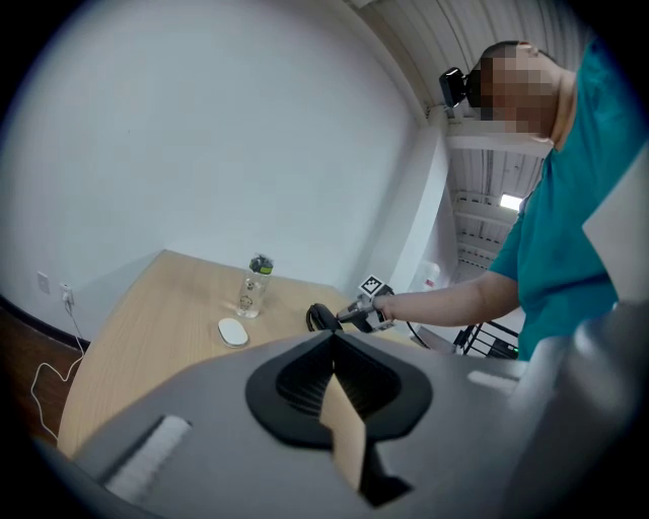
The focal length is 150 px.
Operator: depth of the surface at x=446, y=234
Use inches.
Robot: 94.5 inches
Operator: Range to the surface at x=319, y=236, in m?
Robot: 0.871 meters
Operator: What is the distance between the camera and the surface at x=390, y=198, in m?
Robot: 1.151 meters
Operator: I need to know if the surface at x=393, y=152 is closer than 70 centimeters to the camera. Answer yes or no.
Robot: no
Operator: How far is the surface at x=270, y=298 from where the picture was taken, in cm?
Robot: 51.9 centimeters
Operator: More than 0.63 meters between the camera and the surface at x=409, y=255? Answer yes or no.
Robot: yes
